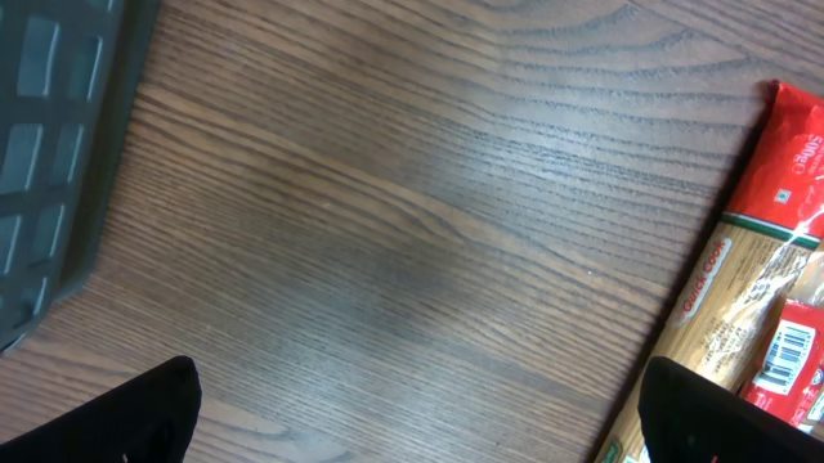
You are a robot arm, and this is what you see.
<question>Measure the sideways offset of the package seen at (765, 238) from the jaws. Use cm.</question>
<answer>16.7 cm right.</answer>
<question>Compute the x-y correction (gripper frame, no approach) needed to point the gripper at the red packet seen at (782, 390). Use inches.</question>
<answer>6.6 in right, 3.0 in down.</answer>
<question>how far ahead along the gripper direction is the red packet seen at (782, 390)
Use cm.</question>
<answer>6.7 cm.</answer>
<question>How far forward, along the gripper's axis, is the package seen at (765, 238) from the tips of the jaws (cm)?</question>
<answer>10.5 cm.</answer>
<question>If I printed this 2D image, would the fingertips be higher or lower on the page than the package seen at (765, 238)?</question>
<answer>Lower.</answer>
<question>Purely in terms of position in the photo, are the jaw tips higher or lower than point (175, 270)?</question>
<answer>Lower.</answer>
